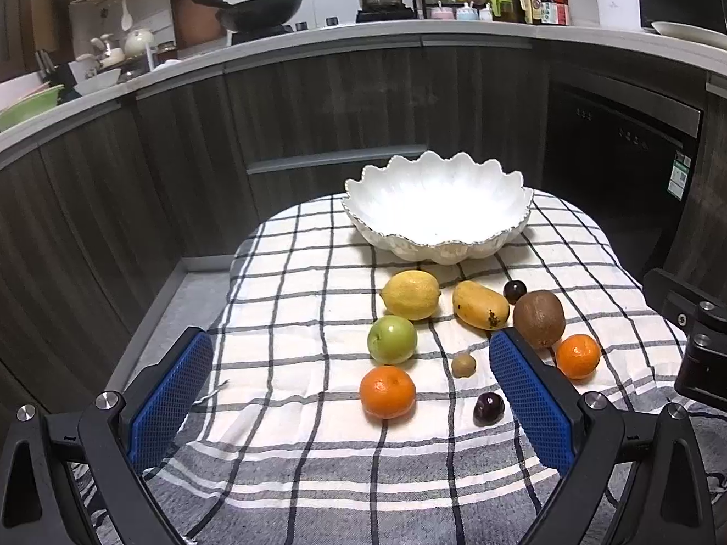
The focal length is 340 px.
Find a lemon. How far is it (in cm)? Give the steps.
Pixel: (411, 295)
Edge pixels: (380, 295), (440, 295)
Size in the image = 440 − 380 = 60 px
True size ≈ 6.4 cm
Distance from the camera = focal length × true size ÷ size in the image = 340 × 6.4 ÷ 60 = 36.3 cm
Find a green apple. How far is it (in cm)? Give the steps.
Pixel: (392, 340)
Edge pixels: (367, 340), (417, 340)
Size in the image = 417 − 367 = 50 px
True size ≈ 4.7 cm
Distance from the camera = focal length × true size ÷ size in the image = 340 × 4.7 ÷ 50 = 32.0 cm
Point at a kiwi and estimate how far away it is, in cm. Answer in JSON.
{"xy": [539, 319], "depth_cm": 28.1}
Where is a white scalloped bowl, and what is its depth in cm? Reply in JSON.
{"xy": [437, 207], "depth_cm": 56.3}
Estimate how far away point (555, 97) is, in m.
0.816
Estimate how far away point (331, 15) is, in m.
1.250
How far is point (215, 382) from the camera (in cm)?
30.7
